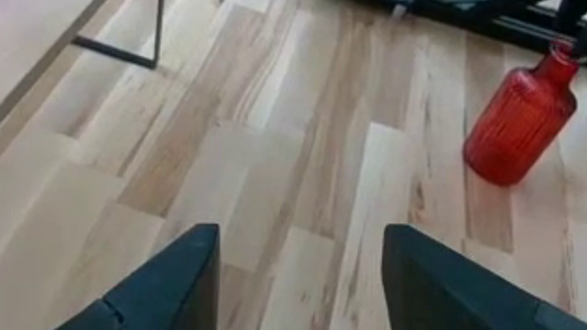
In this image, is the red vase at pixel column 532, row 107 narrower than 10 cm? yes
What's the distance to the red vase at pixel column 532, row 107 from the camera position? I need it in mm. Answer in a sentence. Seen from the camera, the red vase at pixel column 532, row 107 lies at a depth of 476 mm.
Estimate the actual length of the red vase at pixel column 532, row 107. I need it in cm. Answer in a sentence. Measured along its longest side, the red vase at pixel column 532, row 107 is about 12.3 cm.
